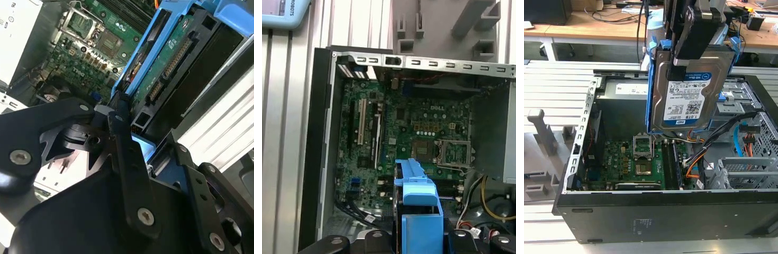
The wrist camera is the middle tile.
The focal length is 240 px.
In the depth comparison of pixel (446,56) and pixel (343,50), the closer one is pixel (343,50).
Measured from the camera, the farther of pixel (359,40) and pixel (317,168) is pixel (359,40).
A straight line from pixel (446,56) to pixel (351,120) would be 226 millimeters long.
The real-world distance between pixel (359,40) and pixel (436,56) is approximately 157 millimeters.
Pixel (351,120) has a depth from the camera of 449 millimeters.
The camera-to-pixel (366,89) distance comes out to 456 millimeters.
